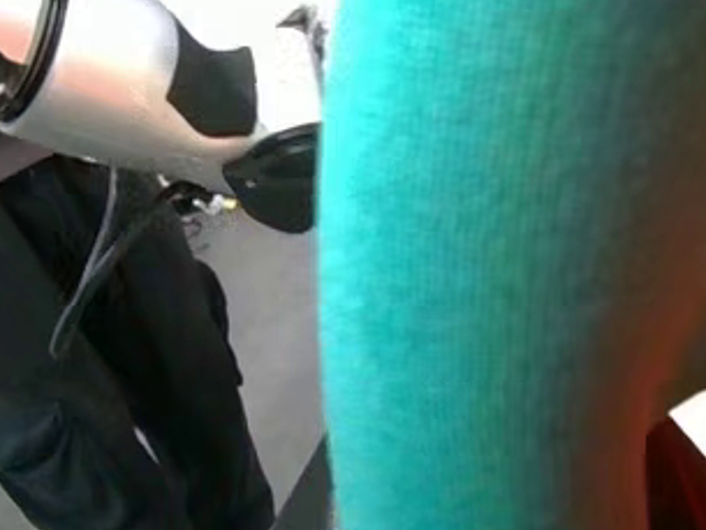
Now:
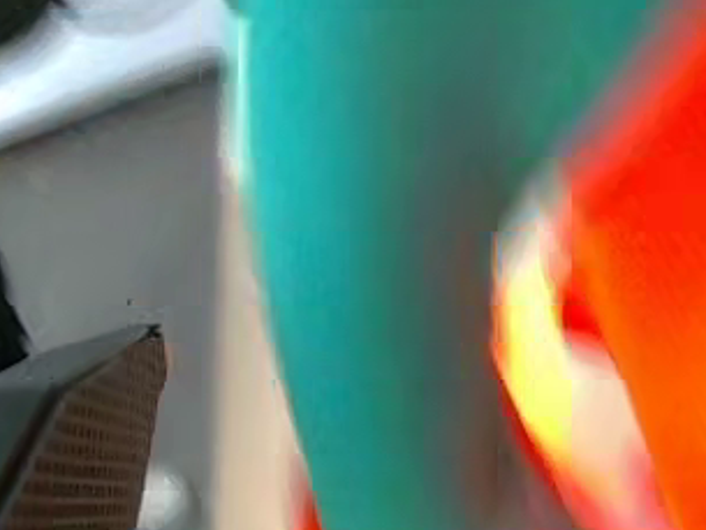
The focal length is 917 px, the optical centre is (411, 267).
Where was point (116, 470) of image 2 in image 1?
on the gripper
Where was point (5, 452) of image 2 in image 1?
on the gripper
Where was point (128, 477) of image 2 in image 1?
on the gripper
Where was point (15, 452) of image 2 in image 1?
on the gripper
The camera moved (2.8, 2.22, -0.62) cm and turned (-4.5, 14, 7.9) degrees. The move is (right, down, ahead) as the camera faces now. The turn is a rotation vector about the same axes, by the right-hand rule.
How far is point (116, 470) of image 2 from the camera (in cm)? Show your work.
Same point in image 1: it moves with the camera, so can't triangulate
Estimated depth ≈ 8.7 cm
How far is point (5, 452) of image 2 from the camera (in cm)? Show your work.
Same point in image 1: it moves with the camera, so can't triangulate
Estimated depth ≈ 6.8 cm
